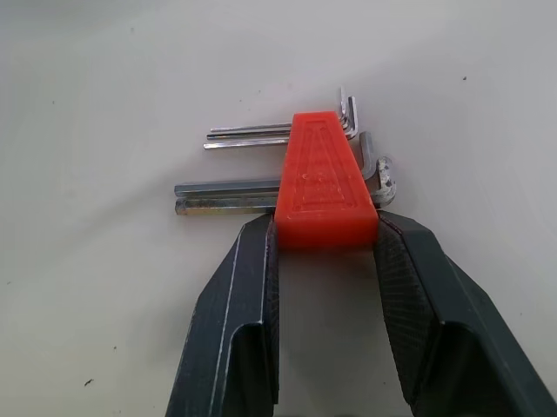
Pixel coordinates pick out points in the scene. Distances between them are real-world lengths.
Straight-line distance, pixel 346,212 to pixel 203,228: 4.5 cm.
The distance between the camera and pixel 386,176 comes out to 10.6 cm.
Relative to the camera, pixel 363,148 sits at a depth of 11.1 cm.
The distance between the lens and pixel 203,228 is 10.6 cm.
